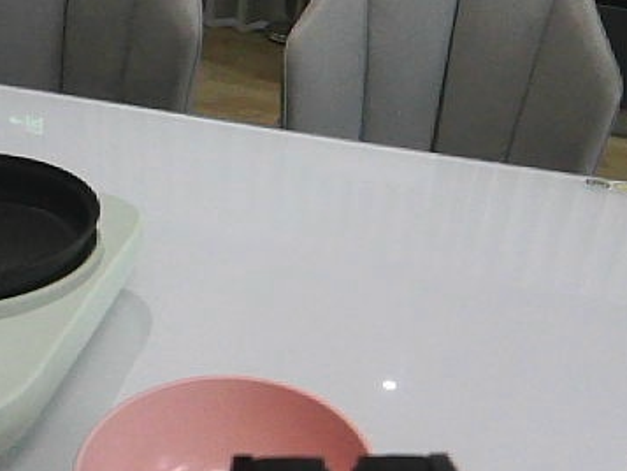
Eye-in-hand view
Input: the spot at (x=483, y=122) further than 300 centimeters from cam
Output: no
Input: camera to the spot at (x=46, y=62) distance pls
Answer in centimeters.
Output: 140.3 centimeters
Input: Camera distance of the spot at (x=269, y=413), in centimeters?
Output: 43.0 centimeters
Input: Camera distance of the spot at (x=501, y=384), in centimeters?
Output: 55.7 centimeters
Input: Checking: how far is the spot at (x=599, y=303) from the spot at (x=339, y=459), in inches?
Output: 13.3 inches
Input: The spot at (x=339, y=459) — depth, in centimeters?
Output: 41.0 centimeters
